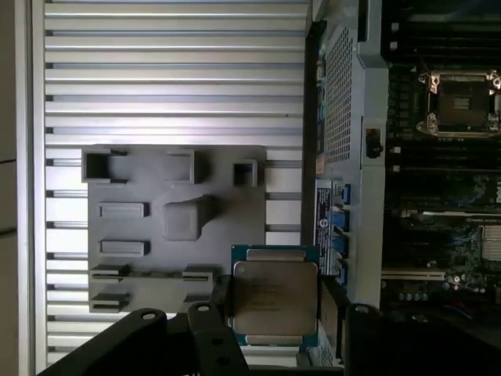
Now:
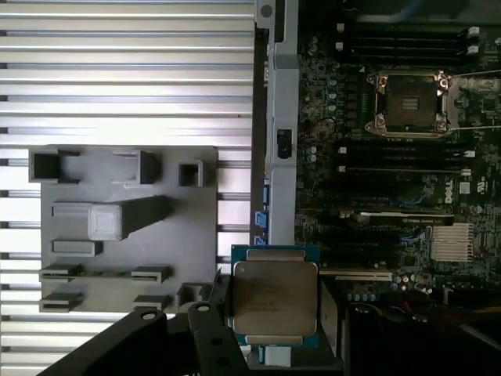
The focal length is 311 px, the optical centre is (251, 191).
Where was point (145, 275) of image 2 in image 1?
[197, 275]
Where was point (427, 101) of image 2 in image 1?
[478, 100]
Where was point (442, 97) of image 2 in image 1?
[495, 96]
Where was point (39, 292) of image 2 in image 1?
[86, 292]
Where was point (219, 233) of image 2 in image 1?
[267, 233]
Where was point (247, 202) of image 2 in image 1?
[295, 202]
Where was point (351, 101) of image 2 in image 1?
[403, 101]
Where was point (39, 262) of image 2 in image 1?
[86, 262]
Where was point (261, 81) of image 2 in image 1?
[313, 80]
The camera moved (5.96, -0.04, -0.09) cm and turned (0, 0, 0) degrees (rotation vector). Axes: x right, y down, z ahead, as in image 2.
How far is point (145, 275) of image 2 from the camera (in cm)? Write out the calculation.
Match in image 1: (197, 275)
Lens distortion: small
Corrected for the turn = (197, 275) rotated by (0, 0, 0) degrees = (197, 275)
Parallax in x = 197 - 145 = 52 px
Pixels from centre = 197 - 251 = -54 px
Depth = (focal length * move right - pixels from centre * move ahead) / parallax = (311 * 5.96 - (-54) * (-0.09)) / 52 = (1853.56 - 4.86) / 52 = 1848.7 / 52 = 35.6 cm
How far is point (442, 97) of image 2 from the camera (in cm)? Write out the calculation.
Match in image 1: (495, 96)
Lens distortion: small
Corrected for the turn = (495, 96) rotated by (0, 0, 0) degrees = (495, 96)
Parallax in x = 495 - 442 = 53 px
Pixels from centre = 495 - 251 = 244 px
Depth = (focal length * move right - pixels from centre * move ahead) / parallax = (311 * 5.96 - 244 * (-0.09)) / 53 = (1853.56 - (-21.96)) / 53 = 1875.52 / 53 = 35.4 cm
